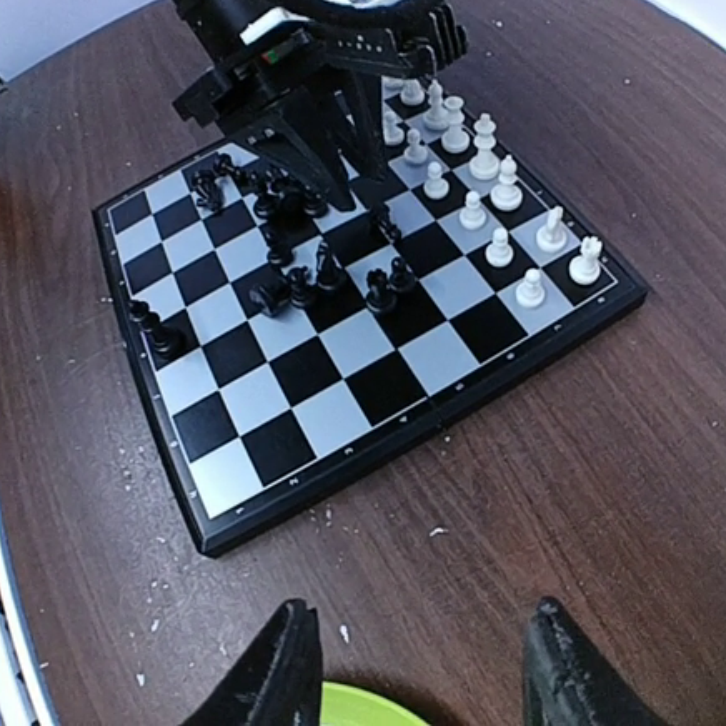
The axial distance from the jaws to the green plate located at (347, 705) is 65 mm.
Projected onto the approach axis, the distance from the fingertips to the small checkered board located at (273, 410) comes to 184 mm.
The separation between the fingertips and the pawn located at (473, 217) measures 272 mm.
Relative to the jaws, the side-to-side position of the small checkered board is 73 mm left.
In the gripper's frame, the green plate located at (347, 705) sits relative to its pointing line, up or down, at 158 mm down.
